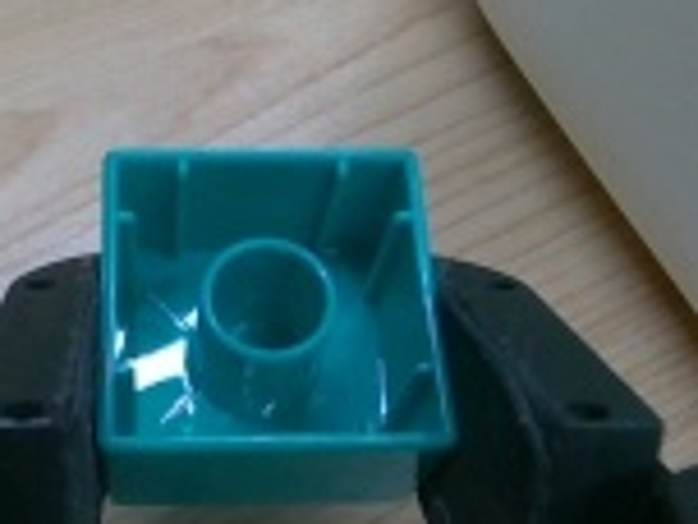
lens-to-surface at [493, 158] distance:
6 inches.
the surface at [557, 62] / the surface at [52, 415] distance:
4 inches.
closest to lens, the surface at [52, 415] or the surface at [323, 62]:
The surface at [52, 415].
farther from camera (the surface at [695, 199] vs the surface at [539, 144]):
The surface at [539, 144].
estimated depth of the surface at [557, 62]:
6 inches.
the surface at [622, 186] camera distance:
6 inches.
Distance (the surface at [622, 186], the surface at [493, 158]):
1 inch.
